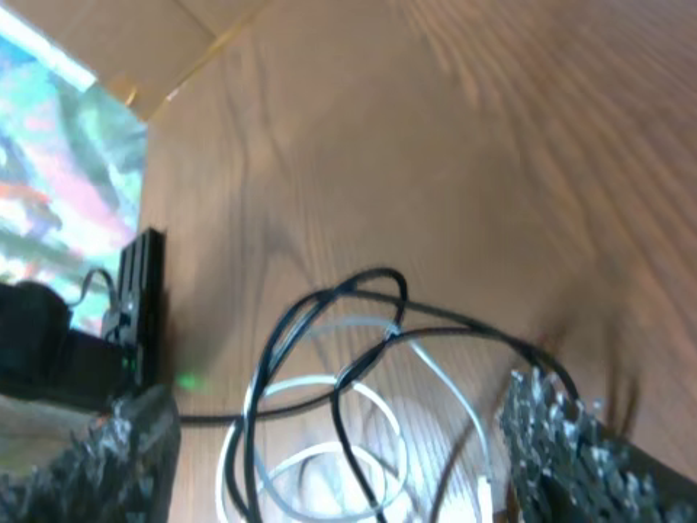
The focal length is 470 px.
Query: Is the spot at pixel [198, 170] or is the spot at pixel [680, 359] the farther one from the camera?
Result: the spot at pixel [198, 170]
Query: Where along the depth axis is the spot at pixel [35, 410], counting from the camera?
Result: approximately 37.5 centimeters
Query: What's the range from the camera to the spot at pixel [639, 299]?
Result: approximately 25.1 centimeters
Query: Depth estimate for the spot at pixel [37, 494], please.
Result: approximately 6.0 centimeters
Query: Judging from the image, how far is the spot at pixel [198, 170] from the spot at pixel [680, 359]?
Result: approximately 56.4 centimeters
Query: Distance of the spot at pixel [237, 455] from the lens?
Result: approximately 36.4 centimeters
